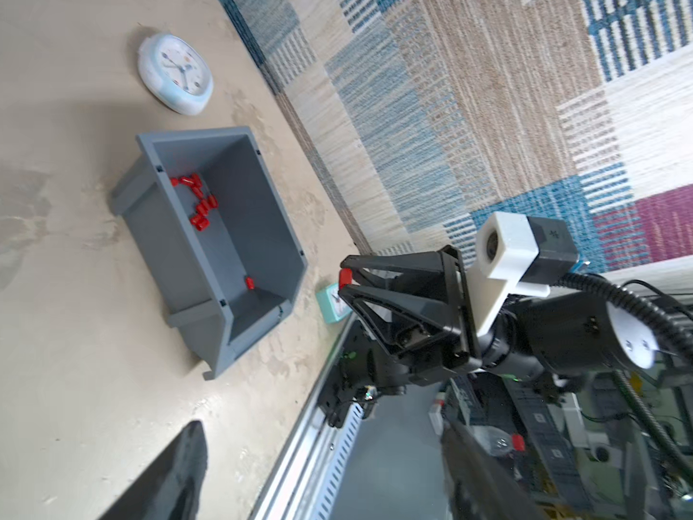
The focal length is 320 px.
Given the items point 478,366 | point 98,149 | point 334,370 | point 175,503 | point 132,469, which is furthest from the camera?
point 334,370

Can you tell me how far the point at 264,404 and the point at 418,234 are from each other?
0.49 meters

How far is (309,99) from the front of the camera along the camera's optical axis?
0.70 metres

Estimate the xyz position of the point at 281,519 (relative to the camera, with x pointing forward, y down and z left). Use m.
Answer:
(0.428, 0.321, 0.088)

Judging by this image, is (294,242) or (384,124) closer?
(294,242)

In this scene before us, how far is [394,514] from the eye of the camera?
2.000ft

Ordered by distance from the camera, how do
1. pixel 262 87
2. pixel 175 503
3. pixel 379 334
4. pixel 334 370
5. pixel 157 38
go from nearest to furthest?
pixel 175 503 < pixel 379 334 < pixel 157 38 < pixel 334 370 < pixel 262 87

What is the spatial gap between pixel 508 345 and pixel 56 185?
1.518 ft

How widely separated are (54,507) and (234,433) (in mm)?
178

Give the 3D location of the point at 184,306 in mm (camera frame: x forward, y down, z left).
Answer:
(364, 50, 188)

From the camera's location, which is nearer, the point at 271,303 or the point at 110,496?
the point at 110,496

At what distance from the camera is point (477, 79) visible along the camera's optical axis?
1.880 feet

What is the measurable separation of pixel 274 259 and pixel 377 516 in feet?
1.52

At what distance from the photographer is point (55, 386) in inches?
11.16

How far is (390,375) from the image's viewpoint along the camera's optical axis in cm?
53.6

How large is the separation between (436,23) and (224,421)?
66.1 centimetres

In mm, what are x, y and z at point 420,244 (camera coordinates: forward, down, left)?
(781, -35, -172)

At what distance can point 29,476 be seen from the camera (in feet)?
0.84

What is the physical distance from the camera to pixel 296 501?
0.45 meters

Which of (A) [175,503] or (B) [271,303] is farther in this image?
(B) [271,303]

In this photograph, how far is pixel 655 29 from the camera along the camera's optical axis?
1.554ft

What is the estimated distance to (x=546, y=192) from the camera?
0.63m

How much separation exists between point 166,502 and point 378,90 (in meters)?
0.69
